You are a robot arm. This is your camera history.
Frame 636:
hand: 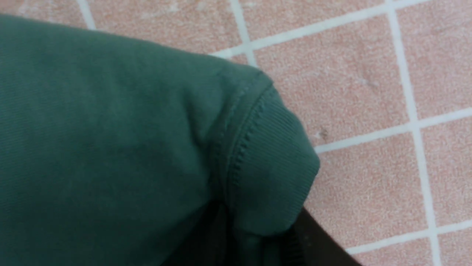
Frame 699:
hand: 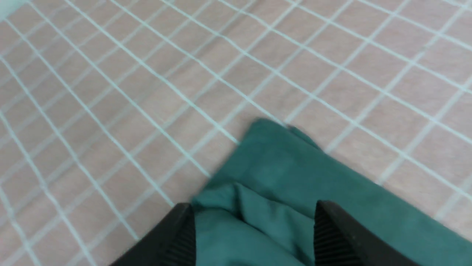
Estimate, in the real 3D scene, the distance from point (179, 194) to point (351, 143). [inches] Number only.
6.1
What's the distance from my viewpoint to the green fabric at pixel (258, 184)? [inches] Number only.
11.0
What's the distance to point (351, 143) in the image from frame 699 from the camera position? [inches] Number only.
11.1
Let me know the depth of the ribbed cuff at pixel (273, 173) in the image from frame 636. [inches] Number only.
3.8
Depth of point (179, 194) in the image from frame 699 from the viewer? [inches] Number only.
11.7
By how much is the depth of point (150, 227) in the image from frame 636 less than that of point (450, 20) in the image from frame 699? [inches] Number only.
7.9
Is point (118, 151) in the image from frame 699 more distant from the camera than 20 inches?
Nope.
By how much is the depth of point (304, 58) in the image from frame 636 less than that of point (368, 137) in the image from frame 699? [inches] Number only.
6.7
